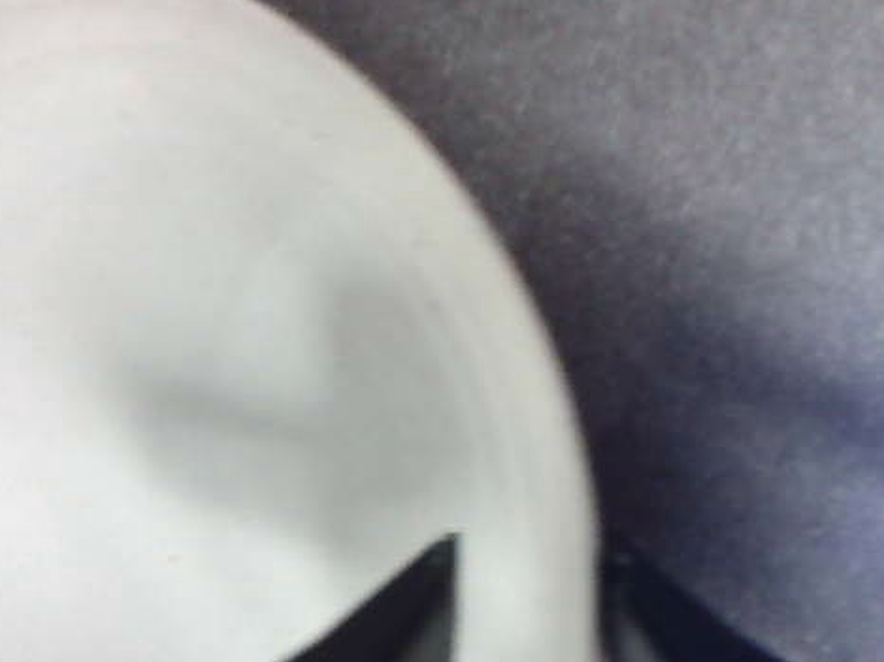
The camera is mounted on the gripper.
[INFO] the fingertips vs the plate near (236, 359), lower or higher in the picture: Lower.
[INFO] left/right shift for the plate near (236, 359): Left: 2.1 in.
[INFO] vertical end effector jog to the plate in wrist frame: Up: 0.8 in.
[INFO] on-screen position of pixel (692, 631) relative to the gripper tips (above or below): Below.
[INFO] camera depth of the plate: 6.3 in.
